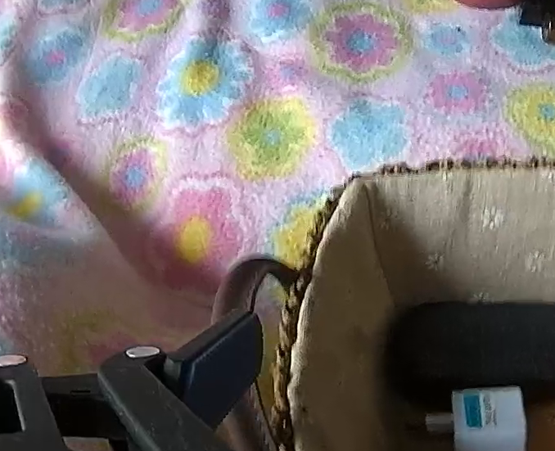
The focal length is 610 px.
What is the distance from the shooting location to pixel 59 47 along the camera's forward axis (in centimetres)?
41.0

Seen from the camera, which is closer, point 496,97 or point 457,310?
point 457,310

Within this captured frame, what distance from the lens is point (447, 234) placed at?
10.33 inches

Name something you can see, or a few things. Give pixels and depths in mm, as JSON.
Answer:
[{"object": "white plug adapter", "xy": [491, 430], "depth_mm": 218}, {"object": "black case", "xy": [483, 352], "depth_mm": 256}, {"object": "floral blanket", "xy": [262, 69], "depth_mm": 377}]

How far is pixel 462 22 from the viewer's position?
0.39m

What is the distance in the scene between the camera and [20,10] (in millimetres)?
420

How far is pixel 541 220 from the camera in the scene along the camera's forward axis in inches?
9.93

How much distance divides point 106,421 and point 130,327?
5.70 inches

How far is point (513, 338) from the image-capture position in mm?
257

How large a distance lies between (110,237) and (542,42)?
294mm

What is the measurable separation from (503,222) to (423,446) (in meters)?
0.10

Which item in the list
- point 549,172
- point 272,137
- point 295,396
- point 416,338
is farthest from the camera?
point 272,137

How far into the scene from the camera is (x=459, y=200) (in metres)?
0.25

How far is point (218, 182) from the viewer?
33.1cm

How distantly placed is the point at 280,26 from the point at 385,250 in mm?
192

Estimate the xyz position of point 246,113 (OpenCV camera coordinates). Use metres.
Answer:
(-0.019, -0.064, 0.356)

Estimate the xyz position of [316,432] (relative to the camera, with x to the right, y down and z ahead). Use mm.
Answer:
(10, 66, 189)

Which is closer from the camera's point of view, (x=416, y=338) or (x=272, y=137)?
(x=416, y=338)
